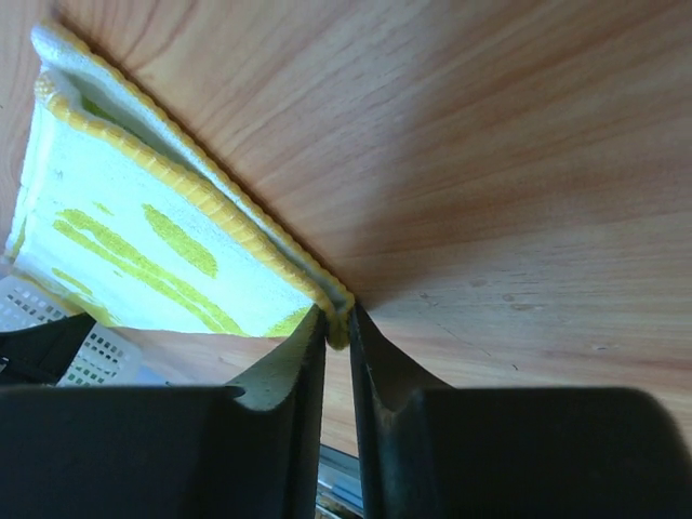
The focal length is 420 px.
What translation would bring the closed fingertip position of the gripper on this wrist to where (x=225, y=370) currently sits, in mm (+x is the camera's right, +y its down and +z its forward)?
(-110, 88, 252)

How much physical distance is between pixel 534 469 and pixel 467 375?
0.13 meters

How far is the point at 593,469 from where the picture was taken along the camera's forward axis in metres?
0.03

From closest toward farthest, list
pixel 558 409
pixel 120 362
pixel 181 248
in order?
pixel 558 409
pixel 181 248
pixel 120 362

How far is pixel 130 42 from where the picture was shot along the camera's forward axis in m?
0.09

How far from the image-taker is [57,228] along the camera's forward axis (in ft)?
0.73

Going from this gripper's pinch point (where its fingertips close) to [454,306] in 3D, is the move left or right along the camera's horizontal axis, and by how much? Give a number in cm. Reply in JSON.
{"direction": "right", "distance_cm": 3.3}

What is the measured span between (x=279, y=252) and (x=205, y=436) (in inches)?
3.97

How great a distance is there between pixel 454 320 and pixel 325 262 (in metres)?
0.04

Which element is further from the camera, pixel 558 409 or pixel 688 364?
pixel 688 364

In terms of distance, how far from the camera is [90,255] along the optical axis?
0.783 feet

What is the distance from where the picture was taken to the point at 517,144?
0.07 meters

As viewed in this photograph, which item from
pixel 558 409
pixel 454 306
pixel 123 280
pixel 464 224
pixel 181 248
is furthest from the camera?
pixel 123 280

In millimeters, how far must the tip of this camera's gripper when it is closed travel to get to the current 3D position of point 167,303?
144

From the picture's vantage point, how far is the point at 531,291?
3.76 inches

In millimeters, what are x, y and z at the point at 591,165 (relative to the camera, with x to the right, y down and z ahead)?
(39, -14, 65)

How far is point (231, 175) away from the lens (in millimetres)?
116

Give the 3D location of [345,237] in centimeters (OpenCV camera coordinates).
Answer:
(0.1, -0.6, 11.4)

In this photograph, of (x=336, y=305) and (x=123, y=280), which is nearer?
(x=336, y=305)

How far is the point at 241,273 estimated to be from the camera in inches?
5.99

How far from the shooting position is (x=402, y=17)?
0.198ft

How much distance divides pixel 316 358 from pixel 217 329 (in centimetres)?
14.6

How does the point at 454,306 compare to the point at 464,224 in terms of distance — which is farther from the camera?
the point at 454,306

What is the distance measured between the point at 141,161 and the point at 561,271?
0.11 m

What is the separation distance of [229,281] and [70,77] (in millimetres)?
84

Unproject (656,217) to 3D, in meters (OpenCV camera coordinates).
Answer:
(0.051, -0.006, 0.066)

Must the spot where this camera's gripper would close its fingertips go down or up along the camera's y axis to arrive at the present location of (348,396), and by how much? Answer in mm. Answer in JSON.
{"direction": "down", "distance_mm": 64}
